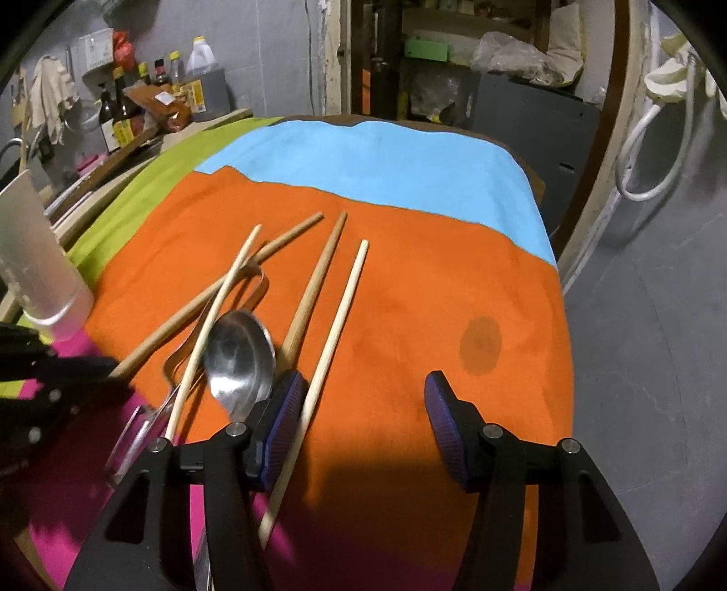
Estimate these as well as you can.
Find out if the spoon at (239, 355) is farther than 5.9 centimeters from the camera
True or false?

True.

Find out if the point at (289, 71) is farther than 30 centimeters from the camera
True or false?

True.

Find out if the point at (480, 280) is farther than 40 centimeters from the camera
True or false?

False.

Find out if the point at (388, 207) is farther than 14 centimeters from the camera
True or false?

True.

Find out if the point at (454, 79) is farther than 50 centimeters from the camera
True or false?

True.

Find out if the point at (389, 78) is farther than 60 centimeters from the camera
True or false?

True.

